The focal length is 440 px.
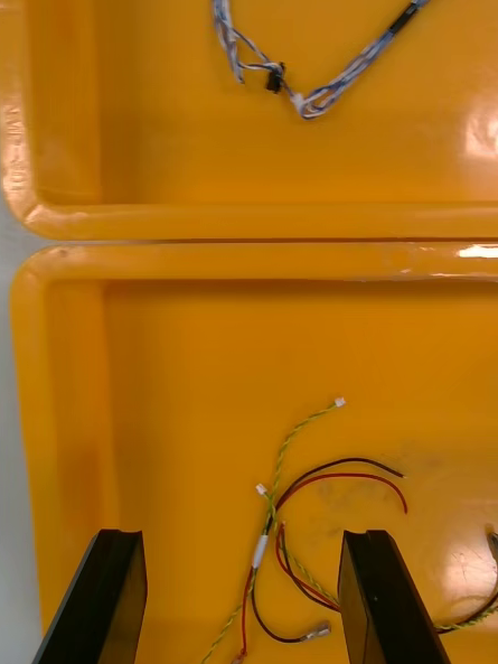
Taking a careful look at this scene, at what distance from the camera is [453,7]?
225 mm

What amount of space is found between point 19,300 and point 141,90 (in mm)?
134

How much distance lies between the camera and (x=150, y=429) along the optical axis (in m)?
0.271

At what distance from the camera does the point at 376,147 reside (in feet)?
0.781

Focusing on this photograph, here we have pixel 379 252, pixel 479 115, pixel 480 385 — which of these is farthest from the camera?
pixel 480 385

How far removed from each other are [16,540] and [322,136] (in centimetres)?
31.5

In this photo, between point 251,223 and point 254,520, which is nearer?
point 251,223

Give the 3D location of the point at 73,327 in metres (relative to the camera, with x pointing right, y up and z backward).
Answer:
(-0.090, 0.002, -0.224)

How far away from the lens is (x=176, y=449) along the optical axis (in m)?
0.273

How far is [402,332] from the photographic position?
255 millimetres

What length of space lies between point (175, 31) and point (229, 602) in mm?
344

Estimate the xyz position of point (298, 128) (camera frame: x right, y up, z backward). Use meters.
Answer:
(0.027, 0.110, -0.238)

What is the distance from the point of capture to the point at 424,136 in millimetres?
236

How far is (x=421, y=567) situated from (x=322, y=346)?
0.156 m

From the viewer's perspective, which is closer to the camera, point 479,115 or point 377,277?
point 377,277

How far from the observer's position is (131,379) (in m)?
0.267

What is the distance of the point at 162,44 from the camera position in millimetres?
234

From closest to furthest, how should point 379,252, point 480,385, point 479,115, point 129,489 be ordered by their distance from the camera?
point 379,252 → point 479,115 → point 480,385 → point 129,489

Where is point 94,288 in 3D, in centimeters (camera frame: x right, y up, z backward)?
(-8.8, 2.5, -25.2)

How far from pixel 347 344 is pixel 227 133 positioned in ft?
0.445

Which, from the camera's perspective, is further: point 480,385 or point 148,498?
point 148,498

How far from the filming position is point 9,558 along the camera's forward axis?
0.290 m

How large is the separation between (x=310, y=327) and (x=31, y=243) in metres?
0.170
